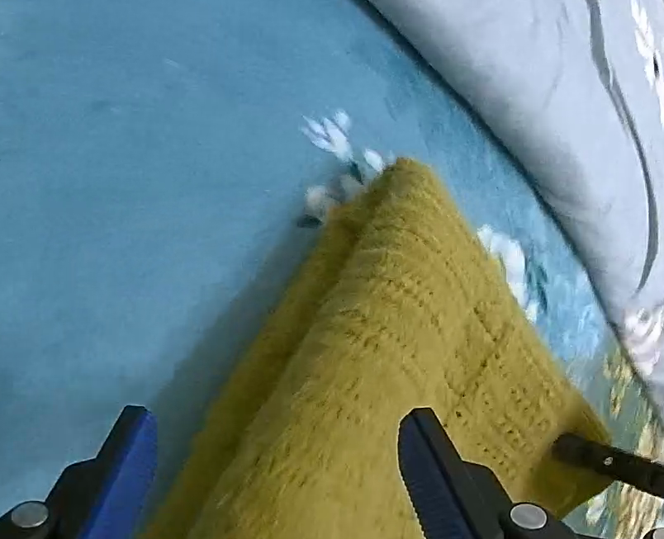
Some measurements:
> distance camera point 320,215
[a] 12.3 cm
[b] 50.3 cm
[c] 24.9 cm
[c]
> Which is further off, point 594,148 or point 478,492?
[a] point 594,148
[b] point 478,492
[a]
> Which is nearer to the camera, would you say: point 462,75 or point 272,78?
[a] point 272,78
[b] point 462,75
[a]
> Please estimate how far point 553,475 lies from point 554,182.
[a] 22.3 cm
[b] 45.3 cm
[a]
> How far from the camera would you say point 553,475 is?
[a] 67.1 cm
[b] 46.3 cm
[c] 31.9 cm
[c]
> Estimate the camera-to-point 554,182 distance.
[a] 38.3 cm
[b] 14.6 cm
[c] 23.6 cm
[a]
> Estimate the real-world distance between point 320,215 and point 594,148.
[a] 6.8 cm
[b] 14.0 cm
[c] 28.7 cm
[c]
